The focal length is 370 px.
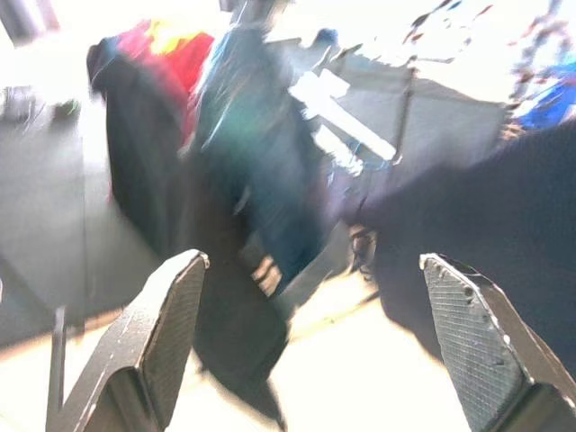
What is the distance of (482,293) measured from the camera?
3.27 inches

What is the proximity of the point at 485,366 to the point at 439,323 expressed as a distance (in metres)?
0.025

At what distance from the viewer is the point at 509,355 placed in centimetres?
7.0

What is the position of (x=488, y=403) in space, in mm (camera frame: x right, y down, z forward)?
(41, 40, 76)

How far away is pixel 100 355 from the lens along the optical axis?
0.068 metres

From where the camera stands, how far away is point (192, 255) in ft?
0.331

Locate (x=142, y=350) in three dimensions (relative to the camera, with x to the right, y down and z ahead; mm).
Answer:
(-28, 26, 69)

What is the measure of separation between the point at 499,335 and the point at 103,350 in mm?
77

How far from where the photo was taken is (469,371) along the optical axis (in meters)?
0.085

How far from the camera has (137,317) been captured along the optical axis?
0.250 ft

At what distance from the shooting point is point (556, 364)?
0.070m

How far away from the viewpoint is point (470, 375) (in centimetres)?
8.4

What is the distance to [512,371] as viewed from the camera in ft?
0.227

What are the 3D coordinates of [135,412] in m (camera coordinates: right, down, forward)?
(-0.030, 0.038, 0.070)

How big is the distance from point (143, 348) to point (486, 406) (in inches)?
2.76

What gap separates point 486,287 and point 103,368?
0.272ft
